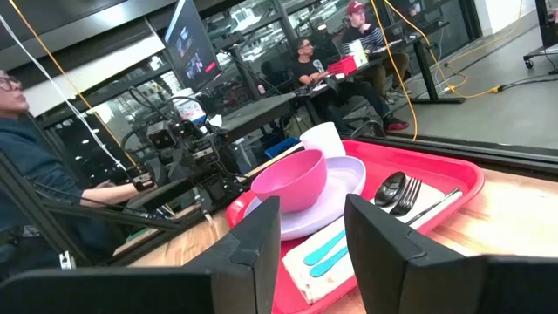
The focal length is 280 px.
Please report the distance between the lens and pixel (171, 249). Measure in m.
about 0.7 metres

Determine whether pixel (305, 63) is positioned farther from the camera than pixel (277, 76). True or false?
false

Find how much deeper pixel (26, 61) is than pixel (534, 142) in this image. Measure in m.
about 0.8 metres

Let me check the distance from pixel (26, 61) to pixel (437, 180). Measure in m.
about 3.6 metres

